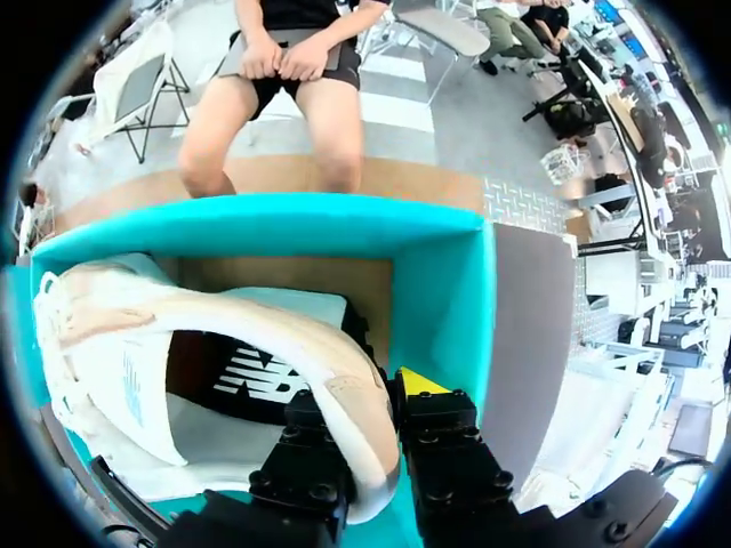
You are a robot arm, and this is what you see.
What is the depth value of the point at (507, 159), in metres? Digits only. 1.212
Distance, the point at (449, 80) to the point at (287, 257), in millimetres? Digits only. 1690
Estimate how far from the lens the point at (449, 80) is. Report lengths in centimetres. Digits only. 113.3
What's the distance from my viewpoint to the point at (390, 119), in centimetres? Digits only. 103.5
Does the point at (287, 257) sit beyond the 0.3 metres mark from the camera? no
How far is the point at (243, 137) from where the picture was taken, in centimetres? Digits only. 84.6
